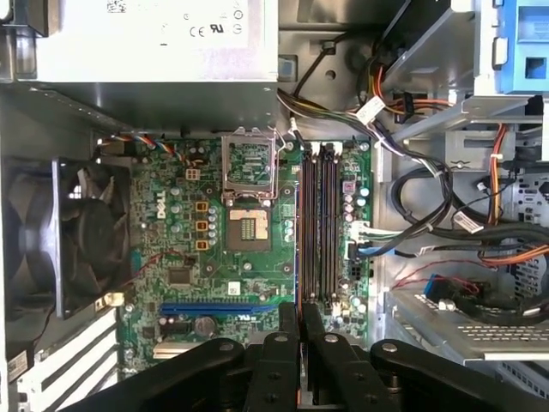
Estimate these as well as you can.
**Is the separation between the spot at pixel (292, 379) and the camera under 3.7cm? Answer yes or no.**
No.

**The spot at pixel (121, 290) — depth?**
30.9cm.

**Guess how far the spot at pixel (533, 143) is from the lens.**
29.1cm.

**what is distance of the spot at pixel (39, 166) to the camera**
18.9cm.

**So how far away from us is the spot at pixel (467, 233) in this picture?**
28.7cm.

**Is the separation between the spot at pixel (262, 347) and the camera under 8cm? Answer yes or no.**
No.

